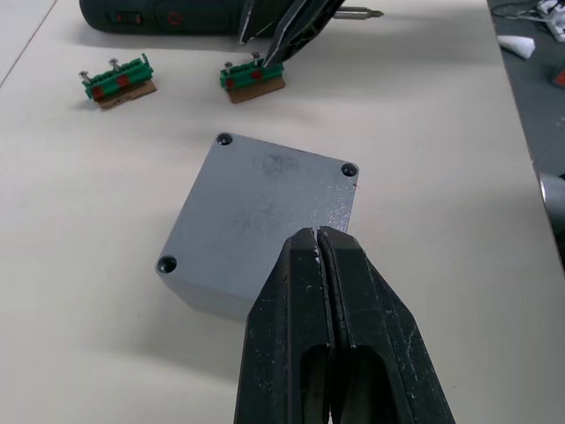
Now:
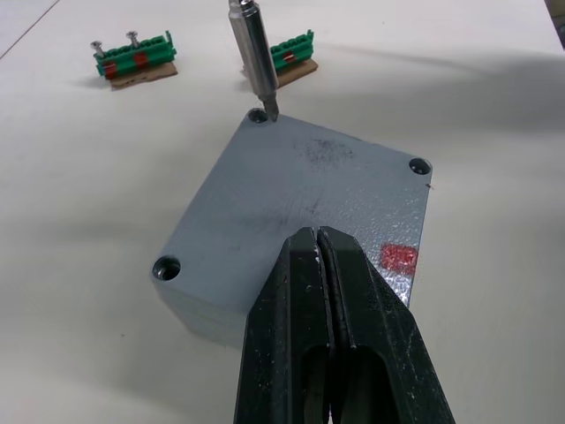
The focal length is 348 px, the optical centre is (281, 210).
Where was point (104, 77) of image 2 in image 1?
[93, 100]
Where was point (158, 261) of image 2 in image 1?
[160, 260]
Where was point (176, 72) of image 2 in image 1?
[155, 89]
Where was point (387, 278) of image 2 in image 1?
hidden
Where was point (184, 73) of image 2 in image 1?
[162, 89]
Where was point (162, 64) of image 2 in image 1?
[143, 83]
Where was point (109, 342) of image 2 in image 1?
[127, 321]
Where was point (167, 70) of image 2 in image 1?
[147, 87]
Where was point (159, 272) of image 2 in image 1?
[162, 267]
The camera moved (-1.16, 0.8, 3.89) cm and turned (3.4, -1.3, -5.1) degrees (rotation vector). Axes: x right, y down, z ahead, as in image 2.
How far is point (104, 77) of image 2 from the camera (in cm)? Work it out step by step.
In image 1: (93, 100)
Lens distortion: small
With the camera's turn undone = (93, 100) rotated by (-3.4, 1.3, 5.1) degrees = (116, 108)
Shift in y = 108 - 77 = 31 px
Pixels from centre = 108 - 210 = -102 px
Depth = (focal length · move down - pixels from centre · move ahead) / shift = (348 · 0.8 - (-102) · 3.89) / 31 = (278.4 - (-396.78)) / 31 = 675.18 / 31 = 21.8 cm
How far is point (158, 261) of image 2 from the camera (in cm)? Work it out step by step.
In image 1: (160, 260)
Lens distortion: small
With the camera's turn undone = (160, 260) rotated by (-3.4, 1.3, 5.1) degrees = (163, 270)
Shift in y = 270 - 261 = 9 px, too small to triangulate
Depth by eye ≈ 10.1 cm
